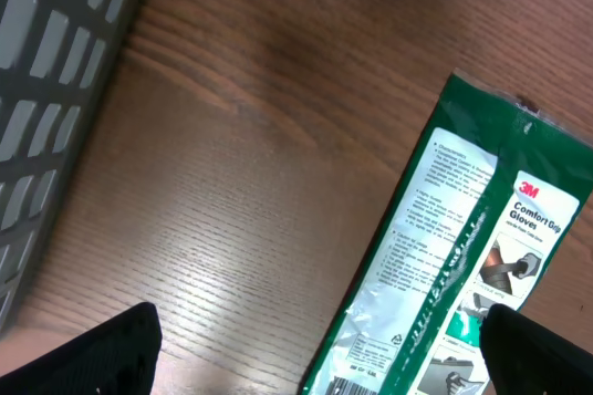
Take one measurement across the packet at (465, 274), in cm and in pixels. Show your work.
Actual span ≈ 12.8 cm
Endpoints: (376, 230), (522, 302)
Apparent span = √((522 − 376)² + (302 − 230)²) = 163 px
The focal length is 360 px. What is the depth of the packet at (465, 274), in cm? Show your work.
Distance = focal length × actual span / apparent span = 360 × 12.8 / 163 = 28.3 cm
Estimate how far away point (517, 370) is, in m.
0.077
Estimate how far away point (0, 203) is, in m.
0.150
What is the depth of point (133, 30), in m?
0.229
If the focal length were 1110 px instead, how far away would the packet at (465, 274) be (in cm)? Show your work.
Distance = focal length × actual span / apparent span = 1110 × 12.8 / 163 = 87.2 cm
